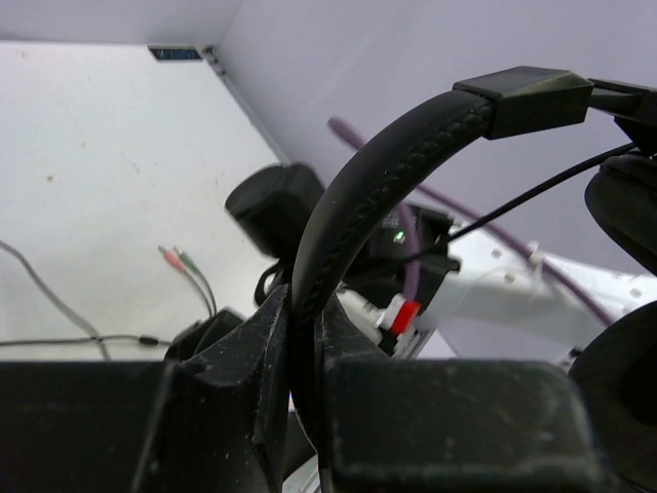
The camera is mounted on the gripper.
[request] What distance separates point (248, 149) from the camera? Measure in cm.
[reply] around 75.0 cm
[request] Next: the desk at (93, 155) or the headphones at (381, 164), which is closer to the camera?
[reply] the headphones
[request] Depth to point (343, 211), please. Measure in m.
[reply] around 0.103 m
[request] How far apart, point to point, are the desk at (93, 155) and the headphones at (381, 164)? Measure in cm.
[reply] around 56.8 cm
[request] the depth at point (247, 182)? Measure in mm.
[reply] around 313 mm
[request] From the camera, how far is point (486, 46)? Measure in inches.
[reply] around 23.2 in
